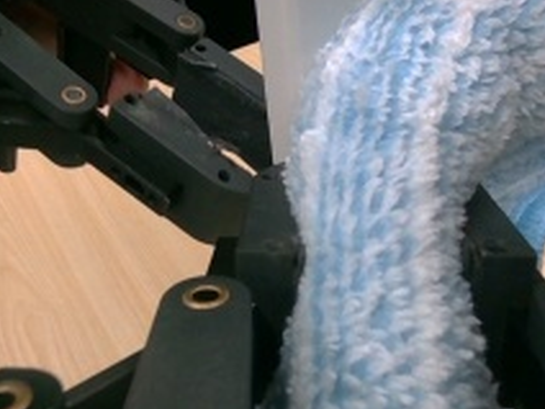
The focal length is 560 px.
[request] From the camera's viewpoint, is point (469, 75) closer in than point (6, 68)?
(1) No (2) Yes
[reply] (2) Yes
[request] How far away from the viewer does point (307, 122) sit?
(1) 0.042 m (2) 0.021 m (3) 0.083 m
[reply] (3) 0.083 m
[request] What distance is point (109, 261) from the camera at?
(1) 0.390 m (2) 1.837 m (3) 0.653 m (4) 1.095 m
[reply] (1) 0.390 m
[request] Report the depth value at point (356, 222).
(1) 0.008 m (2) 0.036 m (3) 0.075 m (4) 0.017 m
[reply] (3) 0.075 m
